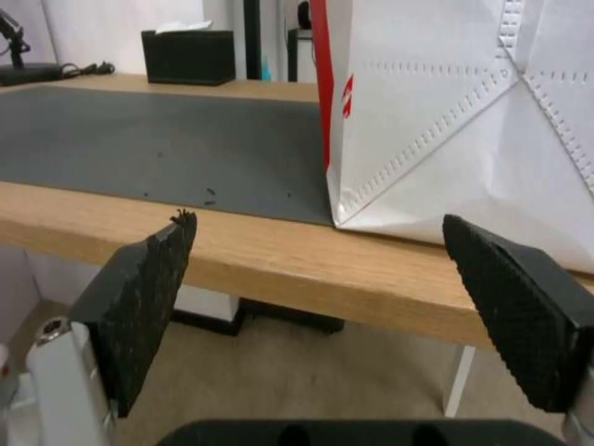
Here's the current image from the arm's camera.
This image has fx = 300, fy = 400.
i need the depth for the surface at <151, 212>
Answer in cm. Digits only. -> 29.4
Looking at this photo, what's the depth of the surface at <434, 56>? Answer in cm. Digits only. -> 20.7
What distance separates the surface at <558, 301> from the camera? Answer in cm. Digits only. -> 7.8
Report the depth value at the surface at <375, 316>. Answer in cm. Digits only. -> 23.1
